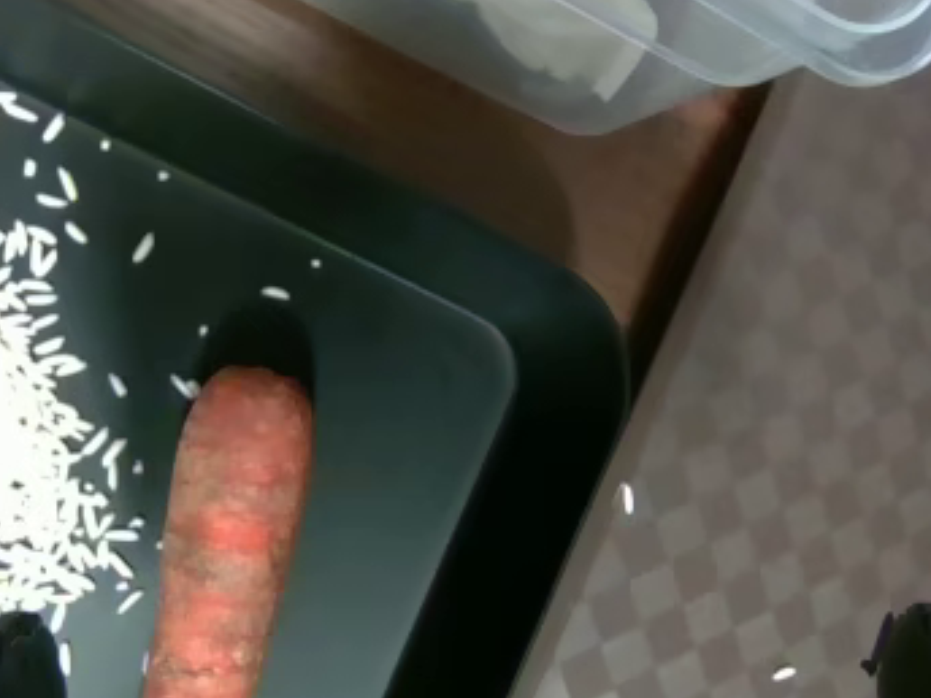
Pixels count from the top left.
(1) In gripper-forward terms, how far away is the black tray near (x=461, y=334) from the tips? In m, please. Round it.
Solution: 0.12 metres.
